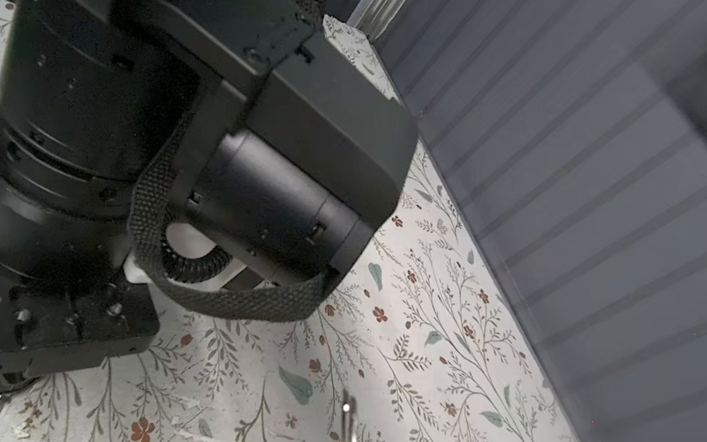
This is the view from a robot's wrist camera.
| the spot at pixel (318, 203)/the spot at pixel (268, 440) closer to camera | the spot at pixel (318, 203) |
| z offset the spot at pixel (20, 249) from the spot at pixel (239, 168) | 3.2 cm |
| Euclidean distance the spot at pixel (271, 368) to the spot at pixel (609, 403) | 43.7 cm |
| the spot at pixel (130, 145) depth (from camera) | 14.6 cm |
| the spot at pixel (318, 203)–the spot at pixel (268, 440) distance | 23.3 cm |
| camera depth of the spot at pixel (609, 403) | 54.4 cm |
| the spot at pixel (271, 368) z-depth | 33.8 cm |
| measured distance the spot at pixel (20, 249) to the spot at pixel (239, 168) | 9.4 cm |
